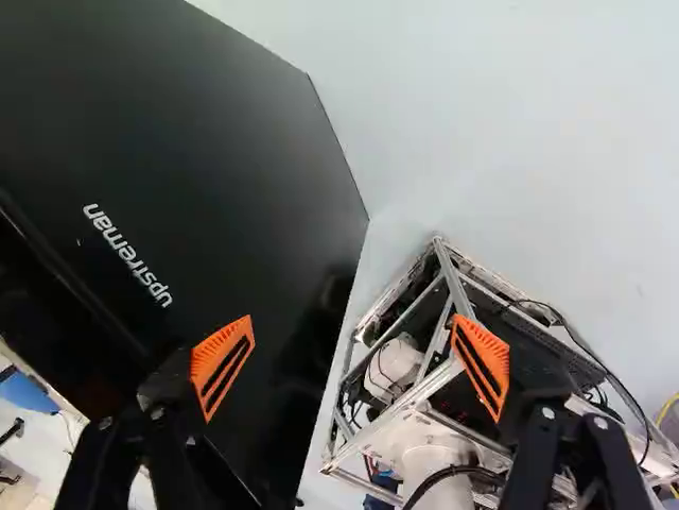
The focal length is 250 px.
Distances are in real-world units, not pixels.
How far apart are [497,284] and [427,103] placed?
1.958 ft

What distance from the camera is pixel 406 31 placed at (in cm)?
63.4

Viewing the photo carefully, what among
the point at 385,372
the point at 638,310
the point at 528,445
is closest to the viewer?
the point at 528,445

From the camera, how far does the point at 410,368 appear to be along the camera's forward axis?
57.5cm

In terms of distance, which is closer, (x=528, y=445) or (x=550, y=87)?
(x=528, y=445)

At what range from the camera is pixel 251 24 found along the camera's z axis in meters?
0.675

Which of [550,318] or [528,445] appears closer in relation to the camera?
[528,445]

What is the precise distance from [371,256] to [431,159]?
36.7 cm

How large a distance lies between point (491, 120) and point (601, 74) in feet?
0.897

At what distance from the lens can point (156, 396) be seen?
0.335 feet

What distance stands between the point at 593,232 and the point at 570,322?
32.8 cm

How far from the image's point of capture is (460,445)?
475 mm

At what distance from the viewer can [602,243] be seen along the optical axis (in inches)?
30.52

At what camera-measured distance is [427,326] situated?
63.5 cm

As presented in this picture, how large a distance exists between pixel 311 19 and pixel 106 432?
0.900m

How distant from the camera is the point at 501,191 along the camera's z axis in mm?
762

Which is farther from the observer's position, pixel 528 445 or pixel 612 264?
pixel 612 264

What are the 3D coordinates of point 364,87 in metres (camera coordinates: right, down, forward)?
(0.040, -0.492, 0.699)

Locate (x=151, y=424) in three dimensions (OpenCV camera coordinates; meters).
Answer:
(-0.079, 0.063, 0.099)

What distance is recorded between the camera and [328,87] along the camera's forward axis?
2.334 ft

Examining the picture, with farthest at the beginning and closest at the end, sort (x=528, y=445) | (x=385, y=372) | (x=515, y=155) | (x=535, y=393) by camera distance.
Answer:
1. (x=515, y=155)
2. (x=385, y=372)
3. (x=535, y=393)
4. (x=528, y=445)

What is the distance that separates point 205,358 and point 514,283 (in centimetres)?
98.3

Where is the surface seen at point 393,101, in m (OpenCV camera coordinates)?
(0.120, -0.457, 0.703)
